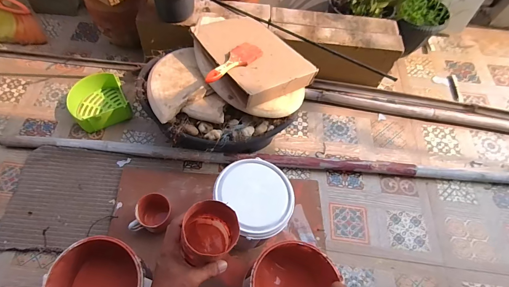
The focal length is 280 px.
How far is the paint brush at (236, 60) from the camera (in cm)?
71.9
